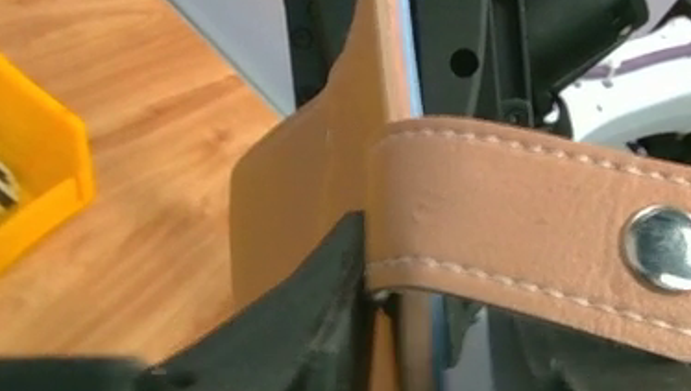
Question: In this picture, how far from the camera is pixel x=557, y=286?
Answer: 86 mm from the camera.

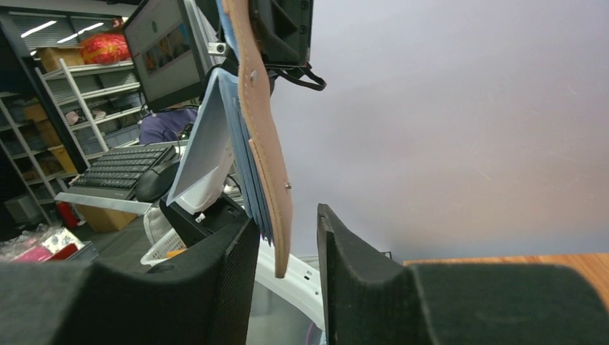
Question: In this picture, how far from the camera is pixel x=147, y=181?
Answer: 529 mm from the camera.

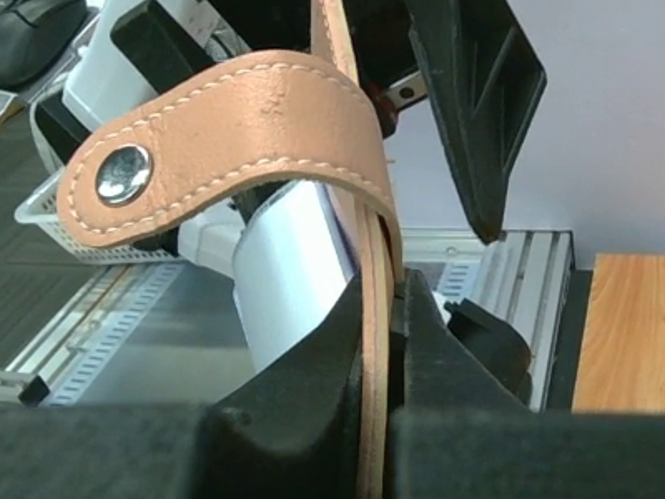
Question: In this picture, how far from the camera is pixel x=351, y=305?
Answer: 119 mm from the camera.

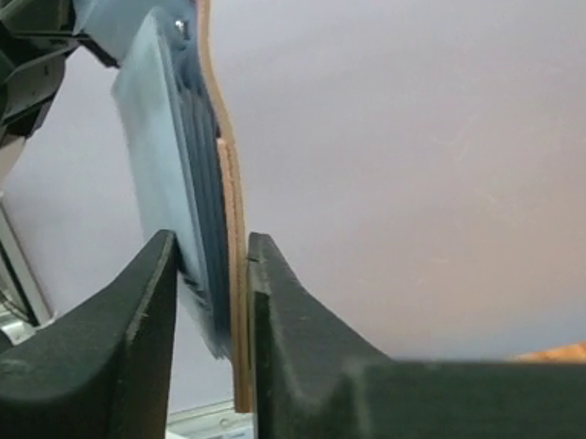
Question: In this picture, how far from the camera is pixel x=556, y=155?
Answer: 700 mm from the camera.

